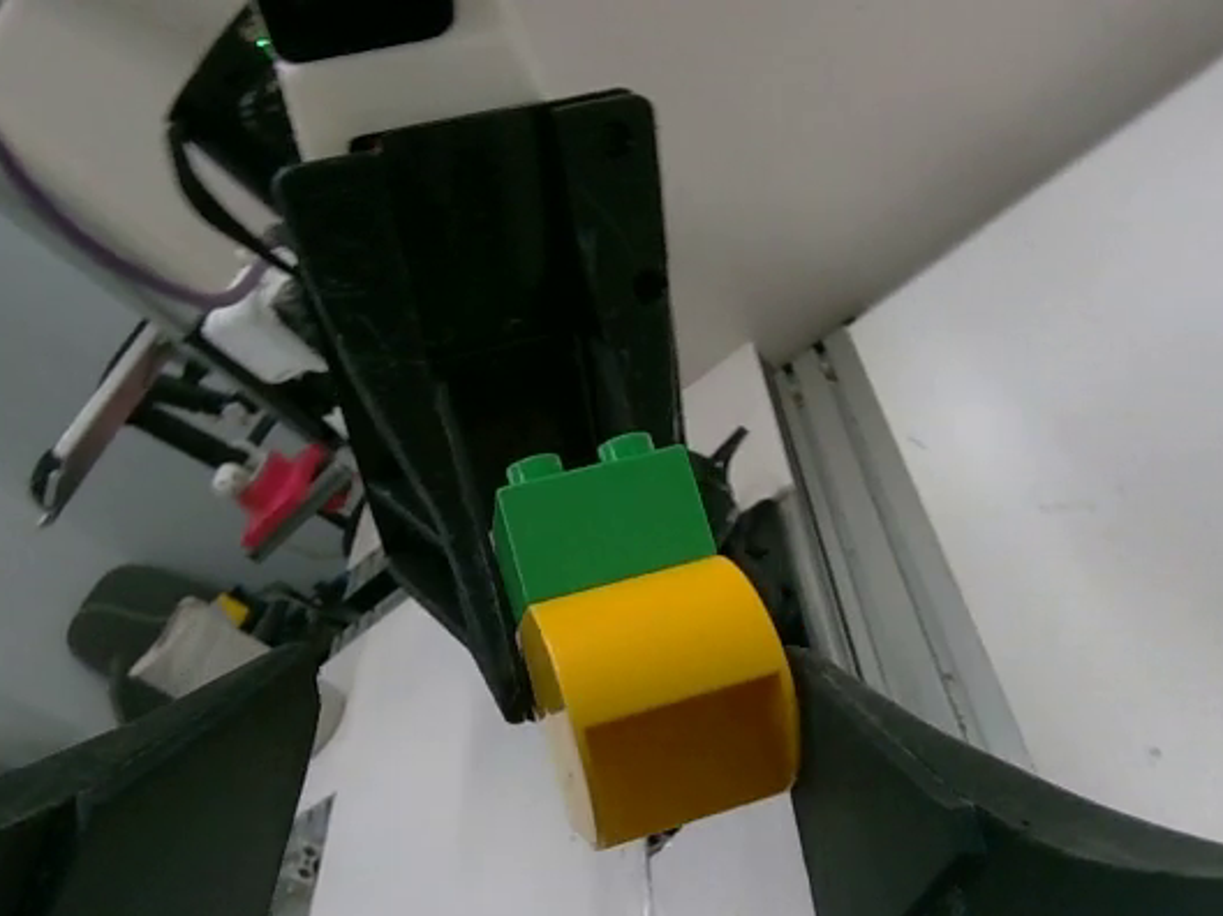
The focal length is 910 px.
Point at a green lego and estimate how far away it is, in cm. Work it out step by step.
Location: (618, 519)
Edge pixels: (579, 467), (615, 580)
Size in pixels = sqrt((615 - 579)^2 + (580 - 467)^2) = 119 px
Actual size: about 1.9 cm
Depth = focal length * actual size / size in pixels = 910 * 1.9 / 119 = 14.5 cm
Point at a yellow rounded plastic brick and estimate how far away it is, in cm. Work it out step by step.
Location: (664, 692)
Edge pixels: (634, 579), (699, 818)
Size in pixels = sqrt((699 - 634)^2 + (818 - 579)^2) = 248 px
Actual size: about 3.6 cm
Depth = focal length * actual size / size in pixels = 910 * 3.6 / 248 = 13.2 cm
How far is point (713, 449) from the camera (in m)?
0.71
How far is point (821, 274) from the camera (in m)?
0.71
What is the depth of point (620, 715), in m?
0.12
